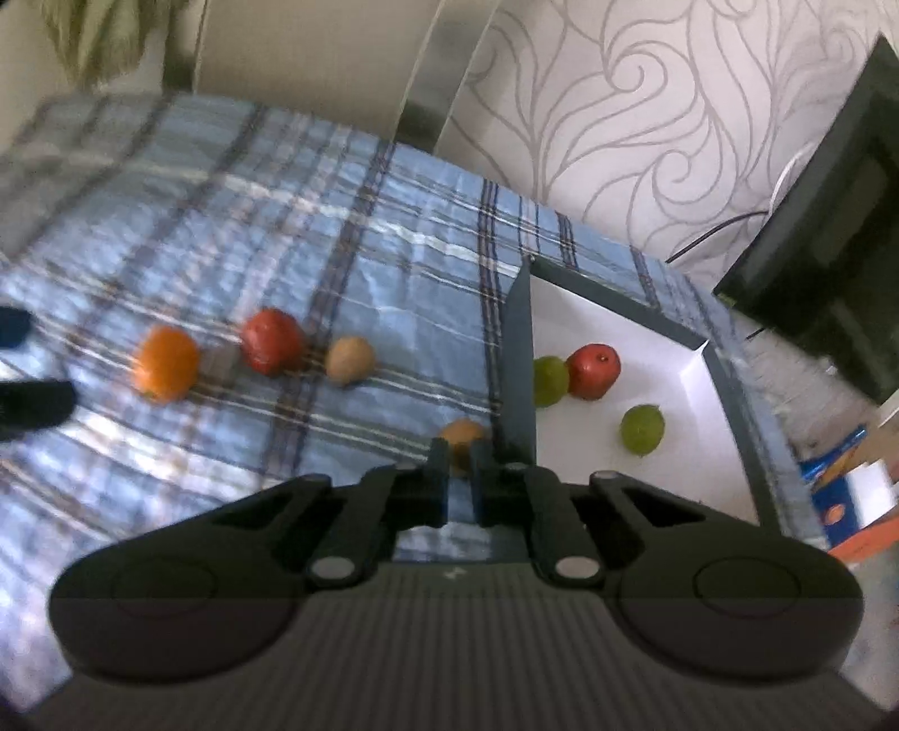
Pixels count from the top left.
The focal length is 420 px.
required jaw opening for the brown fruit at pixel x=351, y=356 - 2.5 cm
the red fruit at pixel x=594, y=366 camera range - 23.2 cm
